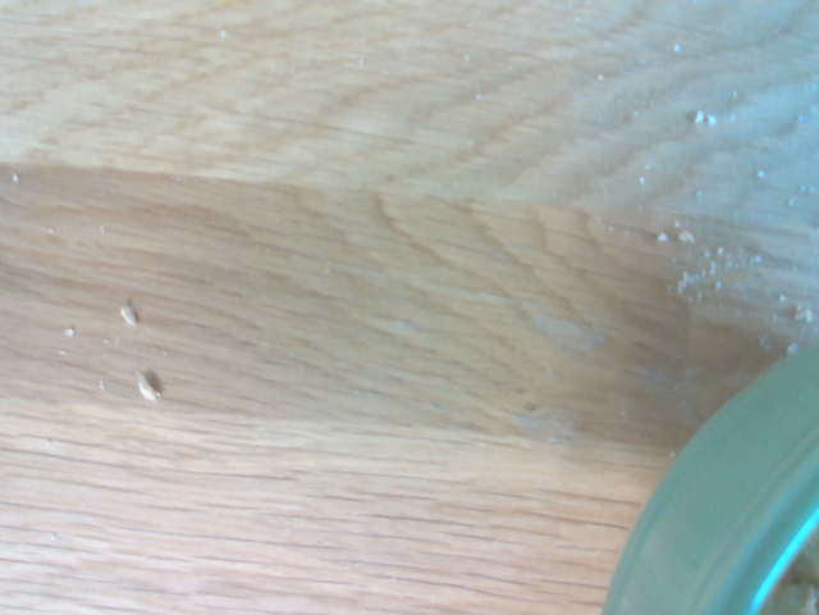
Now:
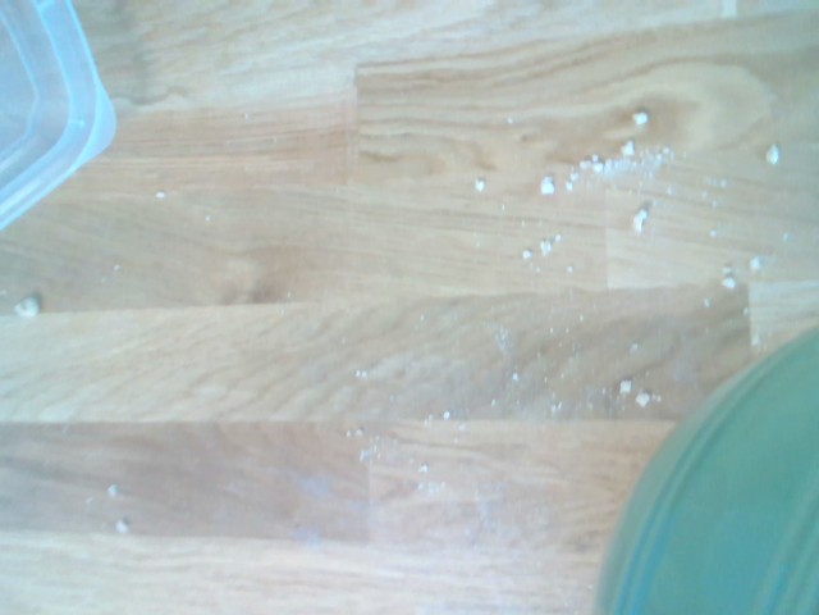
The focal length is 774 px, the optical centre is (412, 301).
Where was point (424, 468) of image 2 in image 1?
[806, 314]
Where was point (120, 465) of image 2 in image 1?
[150, 265]
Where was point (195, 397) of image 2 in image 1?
[334, 139]
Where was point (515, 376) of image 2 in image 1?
out of view
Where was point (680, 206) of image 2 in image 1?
out of view
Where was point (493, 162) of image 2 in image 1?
out of view
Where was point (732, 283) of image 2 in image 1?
out of view
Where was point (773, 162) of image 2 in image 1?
out of view
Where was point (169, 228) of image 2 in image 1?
out of view
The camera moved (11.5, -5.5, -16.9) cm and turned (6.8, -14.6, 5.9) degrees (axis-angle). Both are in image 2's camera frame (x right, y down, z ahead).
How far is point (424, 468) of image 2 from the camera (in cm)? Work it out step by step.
In image 1: (806, 314)
Lens distortion: small
With the camera's turn undone = (806, 314) rotated by (-6.8, 14.6, -5.9) degrees = (1107, 358)
Disparity in x = 1107 − 424 = 683 px
Pixels from centre = 1107 − 412 = 695 px
Depth = (focal length × move right − pixels from centre × move ahead) / disparity = (774 × 11.5 − 695 × (-16.9)) / 683 = (8901 − (-11745.5)) / 683 = 20646.5 / 683 = 30.2 cm
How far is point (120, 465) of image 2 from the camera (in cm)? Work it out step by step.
In image 1: (150, 265)
Lens distortion: small
With the camera's turn undone = (150, 265) rotated by (-6.8, 14.6, -5.9) degrees = (358, 373)
Disparity in x = 358 − 120 = 238 px
Pixels from centre = 358 − 412 = -54 px
Depth = (focal length × move right − pixels from centre × move ahead) / disparity = (774 × 11.5 − (-54) × (-16.9)) / 238 = (8901 − 912.6) / 238 = 7988.4 / 238 = 33.6 cm
